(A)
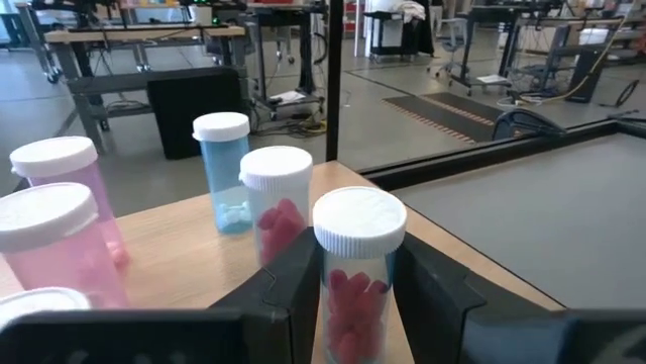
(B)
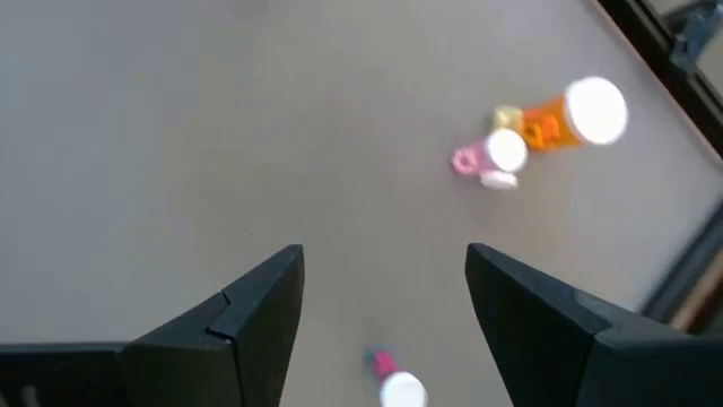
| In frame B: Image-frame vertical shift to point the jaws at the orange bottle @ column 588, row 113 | up |
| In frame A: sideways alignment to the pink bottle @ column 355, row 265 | 0.2 centimetres left |
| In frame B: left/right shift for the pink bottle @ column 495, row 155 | 7.9 centimetres right |
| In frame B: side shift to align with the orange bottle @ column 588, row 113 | 14.6 centimetres right |
